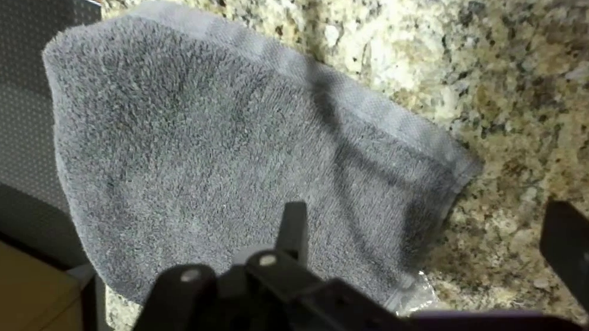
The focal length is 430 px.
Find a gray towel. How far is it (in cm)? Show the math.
Position in the image: (190, 140)
Opposite edges: (55, 149), (480, 163)
Apparent size = sqrt((480 - 55)^2 + (163 - 149)^2) = 425 px
Real size ≈ 32.5 cm
Distance from the camera = focal length * real size / apparent size = 430 * 32.5 / 425 = 32.9 cm
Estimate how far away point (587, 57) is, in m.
0.247
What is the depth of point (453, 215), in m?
0.317
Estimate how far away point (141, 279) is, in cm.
42.4
